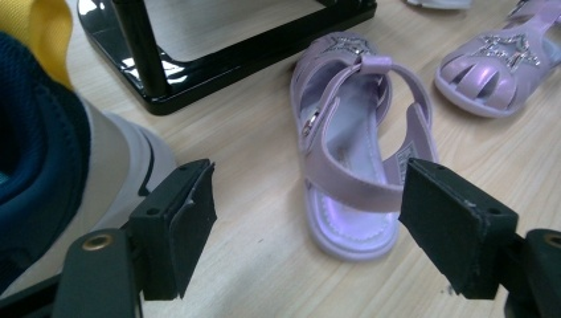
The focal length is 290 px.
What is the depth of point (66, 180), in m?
0.096
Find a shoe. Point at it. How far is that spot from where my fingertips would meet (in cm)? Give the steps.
Where the fingertips would meet: at (305, 178), depth ≈ 11.4 cm
Shoe: at (339, 139), depth ≈ 19.1 cm
Forward = object depth − fingertip depth = 19.1 − 11.4 = 7.7 cm
Right of the fingertips ≈ 2.9 cm
Down from the fingertips ≈ -2.0 cm
Distance = √(forward² + right² + down²) = √(7.7² + 2.9² + (-2.0)²) = 8.5 cm
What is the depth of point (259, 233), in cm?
16.5
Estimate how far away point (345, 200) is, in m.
0.133
